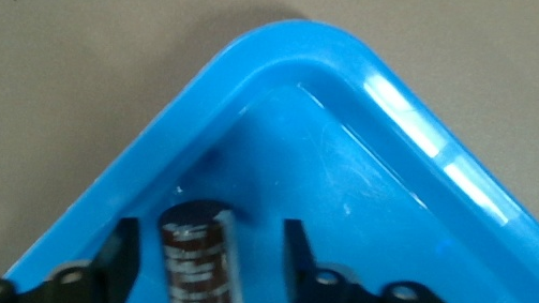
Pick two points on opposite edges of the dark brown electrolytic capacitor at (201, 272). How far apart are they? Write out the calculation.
True size ~ 2.9 cm
Edges: (166, 277), (239, 267)
Size in the image = sqrt((239 - 166)**2 + (277 - 267)**2) = 74 px
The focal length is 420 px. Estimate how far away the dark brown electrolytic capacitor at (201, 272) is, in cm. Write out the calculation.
Depth = focal length * true size / size in the image = 420 * 2.9 / 74 = 16.5 cm
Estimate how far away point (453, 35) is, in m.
0.167
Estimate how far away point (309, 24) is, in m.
0.135
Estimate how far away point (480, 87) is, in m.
0.170
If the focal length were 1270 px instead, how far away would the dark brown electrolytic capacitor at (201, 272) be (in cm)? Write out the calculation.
Depth = focal length * true size / size in the image = 1270 * 2.9 / 74 = 49.8 cm
